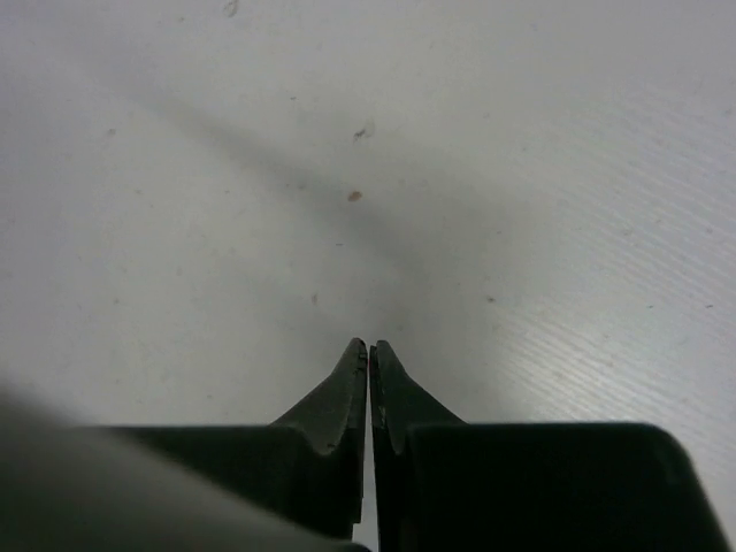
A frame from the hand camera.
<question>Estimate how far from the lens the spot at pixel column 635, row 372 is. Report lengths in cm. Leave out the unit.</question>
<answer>16.6</answer>
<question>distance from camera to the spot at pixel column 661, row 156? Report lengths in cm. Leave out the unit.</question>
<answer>16.7</answer>
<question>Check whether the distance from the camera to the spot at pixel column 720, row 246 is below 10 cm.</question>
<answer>no</answer>
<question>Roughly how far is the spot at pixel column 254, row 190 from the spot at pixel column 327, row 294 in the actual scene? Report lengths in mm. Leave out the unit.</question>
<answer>58</answer>
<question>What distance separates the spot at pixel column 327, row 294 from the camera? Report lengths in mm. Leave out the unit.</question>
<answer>192</answer>
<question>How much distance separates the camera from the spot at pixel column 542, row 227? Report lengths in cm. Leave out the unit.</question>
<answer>17.5</answer>
